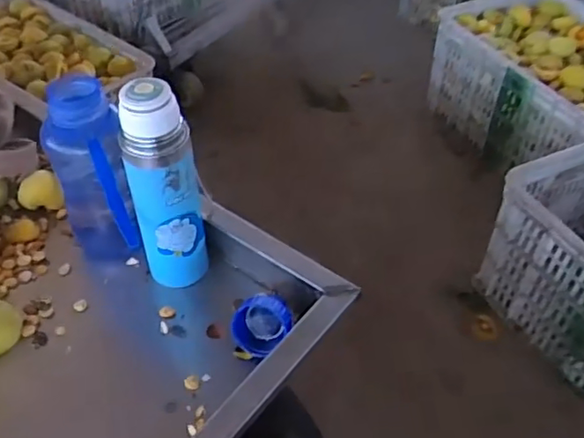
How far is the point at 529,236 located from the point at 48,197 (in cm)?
81.6

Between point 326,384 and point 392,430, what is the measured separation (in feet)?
0.46

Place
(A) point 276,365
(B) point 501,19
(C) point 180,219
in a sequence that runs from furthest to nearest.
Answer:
(B) point 501,19 → (C) point 180,219 → (A) point 276,365

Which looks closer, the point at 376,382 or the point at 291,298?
the point at 291,298

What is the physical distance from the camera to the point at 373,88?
72.91 inches

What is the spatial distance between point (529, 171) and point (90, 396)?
2.844 feet

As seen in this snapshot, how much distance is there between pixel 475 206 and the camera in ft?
5.29

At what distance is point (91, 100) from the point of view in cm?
65.4

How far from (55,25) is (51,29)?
19 mm

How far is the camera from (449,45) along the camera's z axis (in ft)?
5.01

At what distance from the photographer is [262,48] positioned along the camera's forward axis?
1.78m

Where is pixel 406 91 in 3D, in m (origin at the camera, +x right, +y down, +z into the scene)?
(0.345, -0.385, 1.810)

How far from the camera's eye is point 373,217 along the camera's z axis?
1.22 m

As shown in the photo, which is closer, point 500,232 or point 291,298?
point 291,298

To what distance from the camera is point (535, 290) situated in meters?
1.14

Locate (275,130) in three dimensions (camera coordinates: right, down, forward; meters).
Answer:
(-0.046, -0.235, 1.587)

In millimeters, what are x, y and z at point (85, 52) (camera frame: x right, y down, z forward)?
(-472, -380, 1350)

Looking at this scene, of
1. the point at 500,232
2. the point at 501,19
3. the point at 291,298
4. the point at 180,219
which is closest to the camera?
the point at 180,219

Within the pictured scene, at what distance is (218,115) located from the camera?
5.433ft

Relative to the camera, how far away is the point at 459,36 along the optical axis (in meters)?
1.47

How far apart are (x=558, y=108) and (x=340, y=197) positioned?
0.50 metres

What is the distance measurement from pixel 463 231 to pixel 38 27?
1.24m

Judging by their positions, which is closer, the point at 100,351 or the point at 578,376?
the point at 100,351
